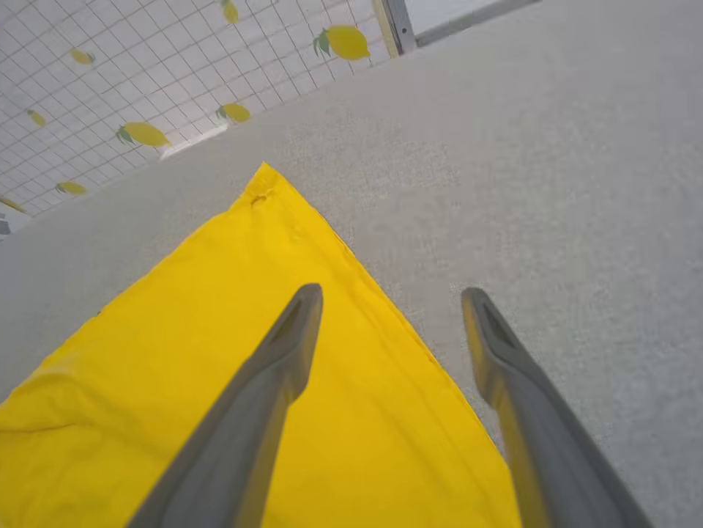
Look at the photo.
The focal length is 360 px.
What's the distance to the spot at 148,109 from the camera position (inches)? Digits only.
36.0
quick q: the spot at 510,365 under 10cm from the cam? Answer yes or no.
Yes
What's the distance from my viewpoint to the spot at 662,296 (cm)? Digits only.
16.7
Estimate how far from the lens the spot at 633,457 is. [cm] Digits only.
14.5
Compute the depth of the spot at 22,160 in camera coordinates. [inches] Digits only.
39.5
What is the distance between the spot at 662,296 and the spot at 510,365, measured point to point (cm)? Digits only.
15.0
